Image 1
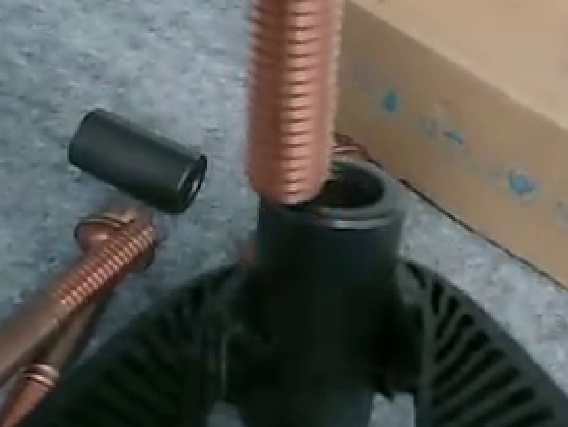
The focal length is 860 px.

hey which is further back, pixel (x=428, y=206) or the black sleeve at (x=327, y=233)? pixel (x=428, y=206)
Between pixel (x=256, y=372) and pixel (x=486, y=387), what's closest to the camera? pixel (x=486, y=387)
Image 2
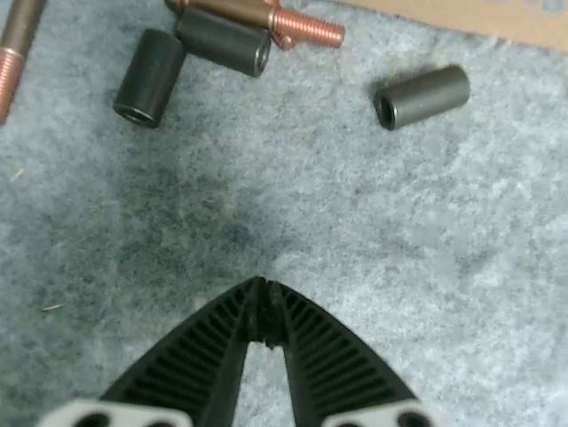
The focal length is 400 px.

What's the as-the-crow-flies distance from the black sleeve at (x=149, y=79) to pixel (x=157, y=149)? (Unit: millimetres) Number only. 26
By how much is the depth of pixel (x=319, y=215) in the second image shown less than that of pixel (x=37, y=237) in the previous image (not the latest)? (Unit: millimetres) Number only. 72
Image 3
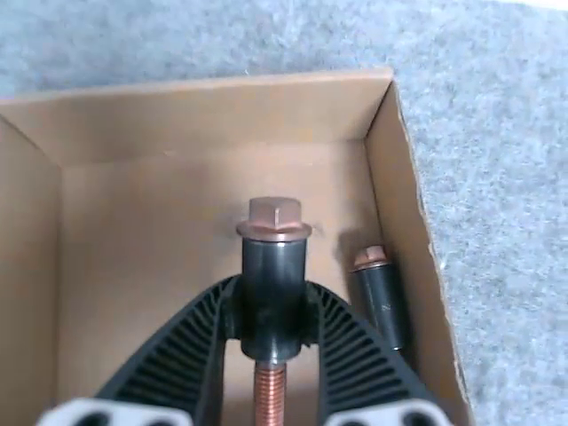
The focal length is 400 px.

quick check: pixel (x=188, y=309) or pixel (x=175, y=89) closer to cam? pixel (x=188, y=309)
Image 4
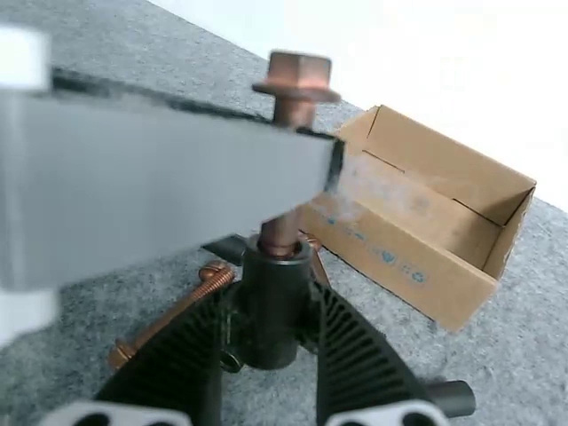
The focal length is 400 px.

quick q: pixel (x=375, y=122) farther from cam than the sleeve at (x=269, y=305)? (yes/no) Yes.
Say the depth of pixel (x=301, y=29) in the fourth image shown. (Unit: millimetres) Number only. 479
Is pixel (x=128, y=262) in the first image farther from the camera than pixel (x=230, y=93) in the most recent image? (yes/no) No.
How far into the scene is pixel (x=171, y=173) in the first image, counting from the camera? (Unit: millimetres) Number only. 234
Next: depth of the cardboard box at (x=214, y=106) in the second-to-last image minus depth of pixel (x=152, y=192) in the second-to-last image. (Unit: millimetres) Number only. -30
